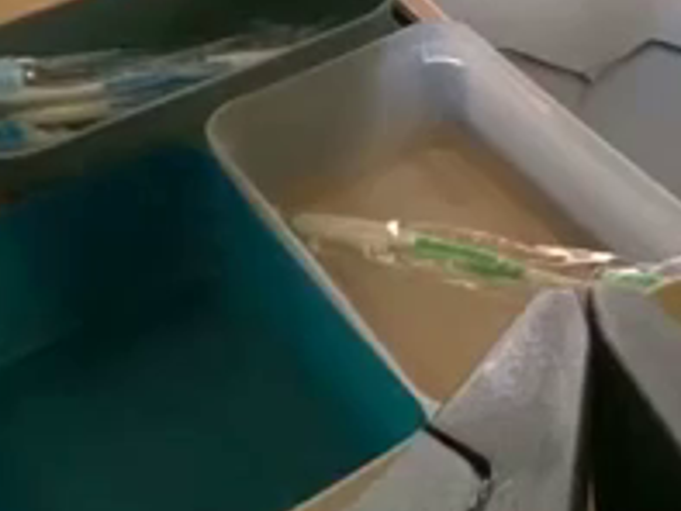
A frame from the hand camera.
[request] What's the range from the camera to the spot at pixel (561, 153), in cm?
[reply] 45.8 cm
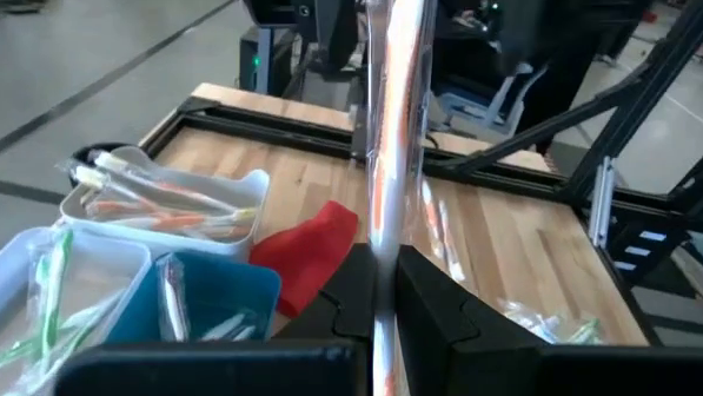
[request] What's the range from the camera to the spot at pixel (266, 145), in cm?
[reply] 67.9 cm
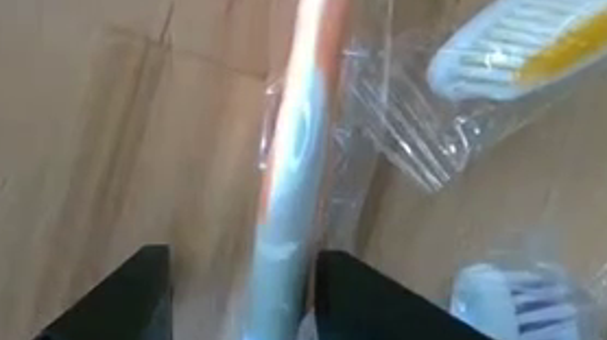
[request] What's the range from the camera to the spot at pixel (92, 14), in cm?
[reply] 9.5 cm
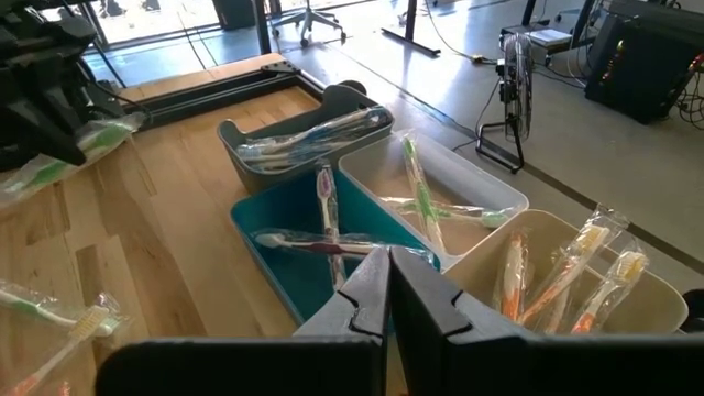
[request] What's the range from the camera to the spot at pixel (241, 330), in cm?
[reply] 32.7 cm
